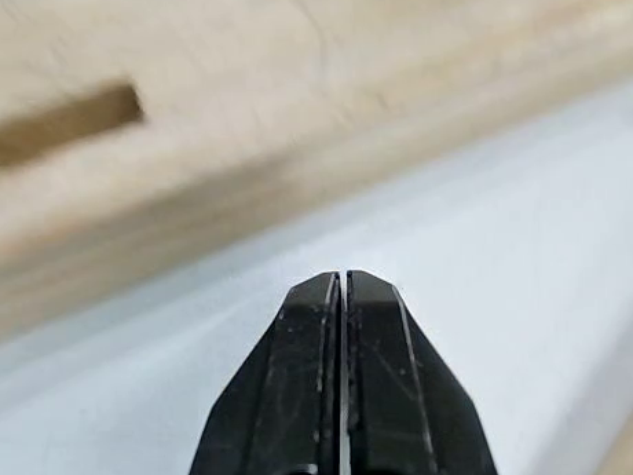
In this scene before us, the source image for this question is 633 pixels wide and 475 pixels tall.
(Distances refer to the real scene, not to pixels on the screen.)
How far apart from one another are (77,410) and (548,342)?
4.63 inches

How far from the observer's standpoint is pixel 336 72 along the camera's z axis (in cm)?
10.1

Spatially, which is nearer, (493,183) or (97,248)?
(97,248)

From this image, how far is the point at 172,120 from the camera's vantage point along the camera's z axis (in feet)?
0.312

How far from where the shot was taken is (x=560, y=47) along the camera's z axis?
0.109m

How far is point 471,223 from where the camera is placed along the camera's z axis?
112 mm

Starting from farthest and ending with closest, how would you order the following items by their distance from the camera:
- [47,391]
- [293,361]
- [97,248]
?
[47,391], [97,248], [293,361]

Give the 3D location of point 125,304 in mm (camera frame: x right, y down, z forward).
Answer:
(-47, 17, 108)

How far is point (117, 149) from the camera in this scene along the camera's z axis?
0.298 ft

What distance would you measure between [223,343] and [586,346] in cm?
9.0

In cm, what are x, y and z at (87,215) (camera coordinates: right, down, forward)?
(-4.4, -0.4, 8.5)

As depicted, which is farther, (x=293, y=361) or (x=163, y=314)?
(x=163, y=314)

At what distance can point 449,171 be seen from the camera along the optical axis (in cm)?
11.5

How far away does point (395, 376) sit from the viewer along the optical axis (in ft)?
0.201

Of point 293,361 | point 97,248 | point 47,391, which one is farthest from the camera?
point 47,391

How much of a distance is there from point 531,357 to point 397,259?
0.041 m

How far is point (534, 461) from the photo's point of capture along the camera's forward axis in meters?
0.085

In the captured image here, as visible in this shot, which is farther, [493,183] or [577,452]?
[493,183]

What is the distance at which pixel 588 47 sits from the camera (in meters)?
0.110

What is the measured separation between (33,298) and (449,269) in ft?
0.314

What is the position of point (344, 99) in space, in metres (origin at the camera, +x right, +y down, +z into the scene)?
(0.007, -0.032, 0.099)

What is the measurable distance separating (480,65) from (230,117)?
6.4cm

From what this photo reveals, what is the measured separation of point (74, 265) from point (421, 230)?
0.080m
